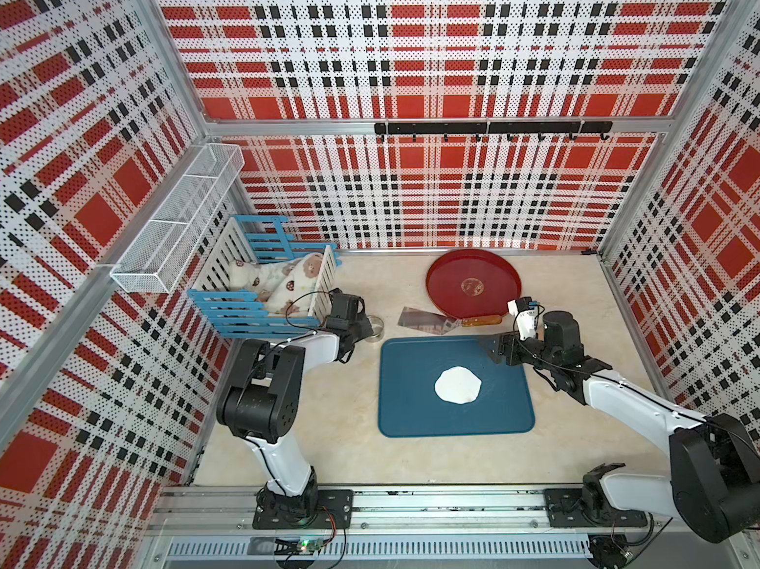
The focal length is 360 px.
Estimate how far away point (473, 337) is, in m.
1.000
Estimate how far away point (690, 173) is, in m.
0.890
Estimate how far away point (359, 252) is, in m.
1.316
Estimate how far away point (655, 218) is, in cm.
102.5
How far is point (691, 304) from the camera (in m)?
0.888
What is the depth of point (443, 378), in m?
0.935
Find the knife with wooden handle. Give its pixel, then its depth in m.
(440, 324), 1.053 m
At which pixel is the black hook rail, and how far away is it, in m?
(570, 128), 0.905 m
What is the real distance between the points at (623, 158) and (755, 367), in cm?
60.5
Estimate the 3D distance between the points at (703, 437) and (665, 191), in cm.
75.6
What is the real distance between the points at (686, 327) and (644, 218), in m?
0.350
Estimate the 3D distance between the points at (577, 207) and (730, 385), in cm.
62.4
